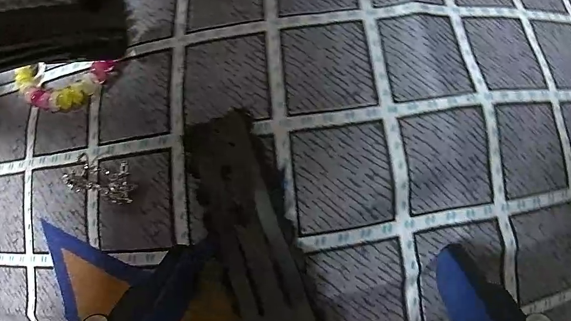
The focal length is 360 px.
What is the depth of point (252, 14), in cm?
13.8
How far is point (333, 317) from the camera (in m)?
0.112
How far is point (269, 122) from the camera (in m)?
0.128
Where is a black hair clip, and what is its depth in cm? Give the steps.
Position in the image: (248, 218)
Opposite edges: (211, 239), (286, 217)
Size in the image = sqrt((286 - 211)^2 + (239 - 217)^2) = 78 px
Physical size ≈ 2.7 cm
Depth = focal length * physical size / size in the image = 360 * 2.7 / 78 = 12.5 cm
